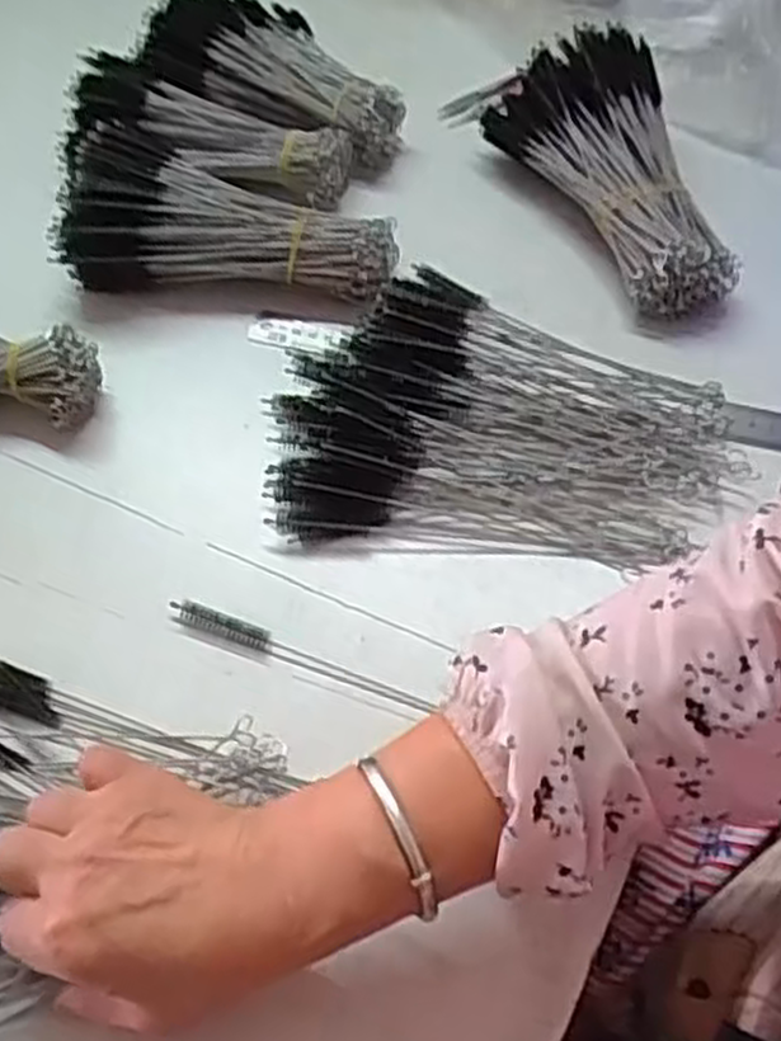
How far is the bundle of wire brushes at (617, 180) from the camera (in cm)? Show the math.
Edge pixels: (532, 53), (736, 283)
Actual size ≈ 18.8 cm
Size in the image = √((736 − 532)² + (283 − 53)²) = 307 px
Focal length ≈ 990 px
Depth = focal length × actual size ÷ size in the image = 990 × 18.8 ÷ 307 = 60.6 cm
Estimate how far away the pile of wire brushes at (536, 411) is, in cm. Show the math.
Edge pixels: (274, 432), (750, 465)
Actual size ≈ 25.7 cm
Size in the image = √((750 − 274)² + (465 − 432)²) = 477 px
Depth = focal length × actual size ÷ size in the image = 990 × 25.7 ÷ 477 = 53.3 cm
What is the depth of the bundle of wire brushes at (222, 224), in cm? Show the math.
Edge pixels: (69, 187), (372, 299)
Actual size ≈ 20.1 cm
Size in the image = √((372 − 69)² + (299 − 187)²) = 323 px
Depth = focal length × actual size ÷ size in the image = 990 × 20.1 ÷ 323 = 61.6 cm
